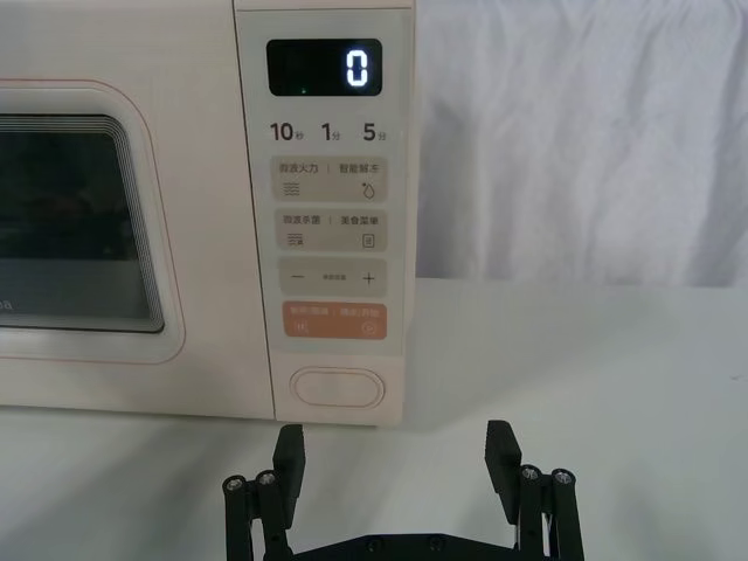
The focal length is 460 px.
depth of the button (cm): 27.8
the button end-to-end length (cm): 5.7
